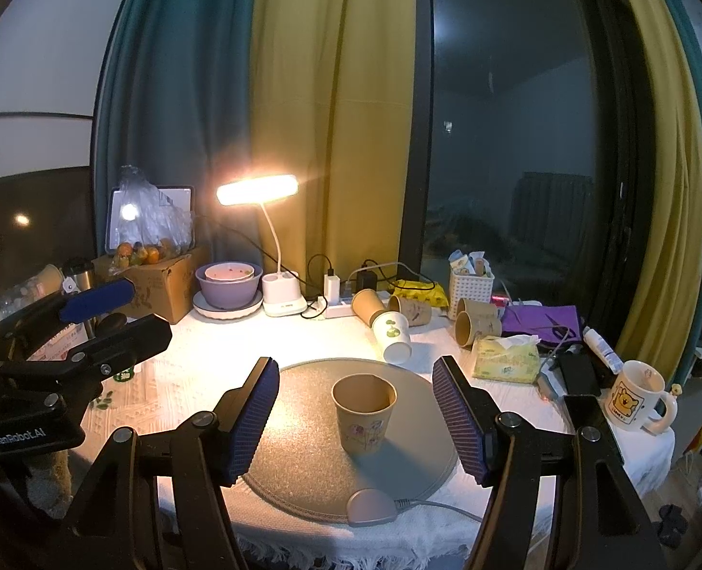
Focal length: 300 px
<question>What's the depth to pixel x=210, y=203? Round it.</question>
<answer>From where the picture was taken, pixel x=210, y=203 is about 69 centimetres away.</answer>
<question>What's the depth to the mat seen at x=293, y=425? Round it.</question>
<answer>From where the picture was taken, the mat seen at x=293, y=425 is about 36 centimetres away.</answer>
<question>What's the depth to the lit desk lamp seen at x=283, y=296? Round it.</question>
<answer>From where the picture was taken, the lit desk lamp seen at x=283, y=296 is about 70 centimetres away.</answer>
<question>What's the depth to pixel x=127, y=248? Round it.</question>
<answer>From where the picture was taken, pixel x=127, y=248 is about 50 centimetres away.</answer>
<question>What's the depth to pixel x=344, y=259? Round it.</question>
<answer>From where the picture was taken, pixel x=344, y=259 is about 72 centimetres away.</answer>
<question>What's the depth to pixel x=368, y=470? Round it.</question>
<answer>From where the picture was taken, pixel x=368, y=470 is about 29 centimetres away.</answer>
